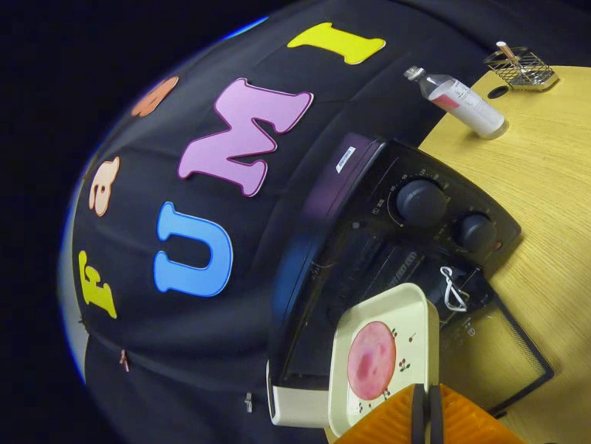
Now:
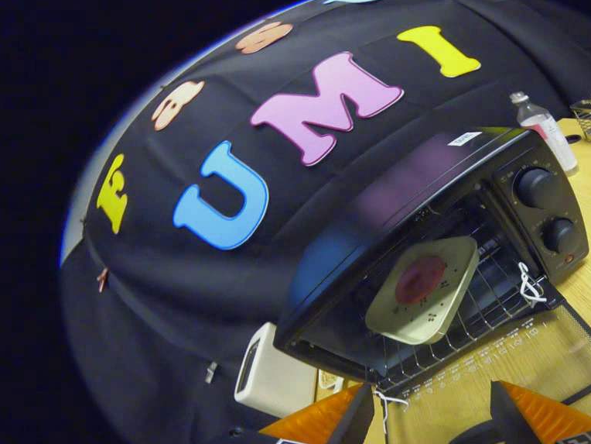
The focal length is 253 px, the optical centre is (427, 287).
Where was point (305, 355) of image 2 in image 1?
[300, 383]
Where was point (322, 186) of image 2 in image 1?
[273, 209]
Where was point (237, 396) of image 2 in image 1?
[273, 420]
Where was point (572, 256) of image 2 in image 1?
[500, 242]
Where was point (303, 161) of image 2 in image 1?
[245, 194]
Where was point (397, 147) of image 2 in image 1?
[327, 149]
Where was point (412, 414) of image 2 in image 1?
hidden
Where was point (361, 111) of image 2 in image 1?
[278, 127]
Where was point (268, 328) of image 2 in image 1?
hidden
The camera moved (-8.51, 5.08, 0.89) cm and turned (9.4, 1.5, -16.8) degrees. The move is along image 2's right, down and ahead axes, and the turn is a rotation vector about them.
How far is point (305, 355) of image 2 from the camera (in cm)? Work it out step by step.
In image 1: (300, 383)
Lens distortion: too large to triangulate
Depth by eye: about 25.3 cm
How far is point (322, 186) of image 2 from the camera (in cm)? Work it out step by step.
In image 1: (273, 209)
Lens distortion: too large to triangulate
Depth by eye: about 62.9 cm
